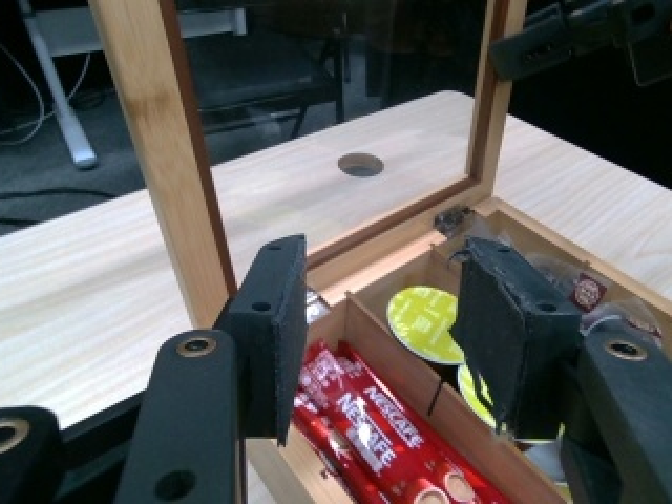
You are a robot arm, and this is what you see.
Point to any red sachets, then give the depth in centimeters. <364, 442>, 21.0 cm
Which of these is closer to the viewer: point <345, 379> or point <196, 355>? Point <196, 355>
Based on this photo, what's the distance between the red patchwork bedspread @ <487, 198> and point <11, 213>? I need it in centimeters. Not in view
